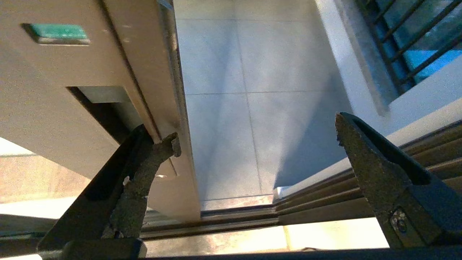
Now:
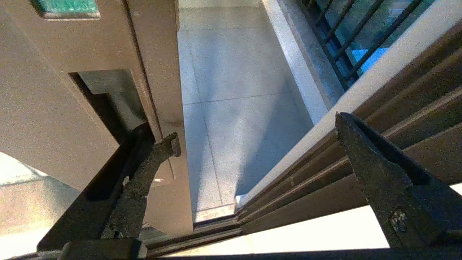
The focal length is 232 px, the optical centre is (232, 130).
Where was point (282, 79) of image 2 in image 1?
[328, 76]
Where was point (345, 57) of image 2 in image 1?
[402, 60]
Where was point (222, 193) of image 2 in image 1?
[262, 182]
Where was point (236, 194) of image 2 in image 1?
[275, 185]
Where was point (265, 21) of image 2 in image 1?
[314, 15]
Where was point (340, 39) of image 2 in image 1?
[398, 42]
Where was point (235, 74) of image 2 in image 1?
[281, 68]
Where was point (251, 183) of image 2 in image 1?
[293, 175]
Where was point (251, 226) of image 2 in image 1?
[293, 217]
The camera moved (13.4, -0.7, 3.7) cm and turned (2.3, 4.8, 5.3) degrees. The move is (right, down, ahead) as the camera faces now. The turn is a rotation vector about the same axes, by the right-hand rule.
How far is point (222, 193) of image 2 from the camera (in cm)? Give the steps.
Match in image 1: (262, 182)
Lens distortion: small
Corrected for the turn = (262, 182) rotated by (-2.3, -4.8, -5.3) degrees = (248, 189)
Parallax in x = 248 - 222 = 26 px
Pixels from centre = 248 - 232 = 16 px
Depth = (focal length · move right - pixels from centre · move ahead) / parallax = (232 · 13.4 - 16 · 3.7) / 26 = (3108.8 - 59.2) / 26 = 3049.6 / 26 = 117.3 cm
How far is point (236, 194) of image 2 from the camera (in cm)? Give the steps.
Match in image 1: (275, 185)
Lens distortion: small
Corrected for the turn = (275, 185) rotated by (-2.3, -4.8, -5.3) degrees = (261, 191)
Parallax in x = 261 - 236 = 25 px
Pixels from centre = 261 - 232 = 29 px
Depth = (focal length · move right - pixels from centre · move ahead) / parallax = (232 · 13.4 - 29 · 3.7) / 25 = (3108.8 - 107.3) / 25 = 3001.5 / 25 = 120.1 cm
